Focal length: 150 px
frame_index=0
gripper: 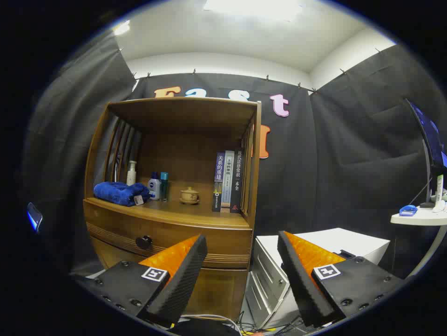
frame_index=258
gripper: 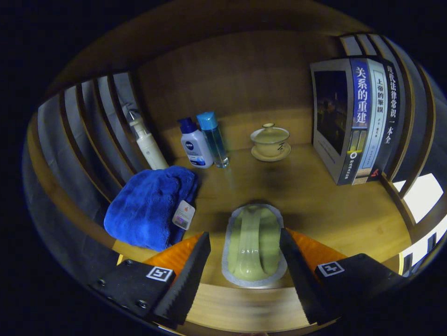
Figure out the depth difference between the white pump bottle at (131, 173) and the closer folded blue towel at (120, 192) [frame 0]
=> My estimate is 0.242 metres.
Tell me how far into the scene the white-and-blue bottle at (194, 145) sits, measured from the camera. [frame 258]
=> The camera is 0.352 metres from the white-and-blue bottle at (194, 145).
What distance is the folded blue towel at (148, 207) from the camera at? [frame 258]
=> The camera is 0.214 metres from the folded blue towel at (148, 207).
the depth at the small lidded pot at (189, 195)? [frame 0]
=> About 0.678 metres.
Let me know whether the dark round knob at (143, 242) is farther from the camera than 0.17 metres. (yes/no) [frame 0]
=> Yes
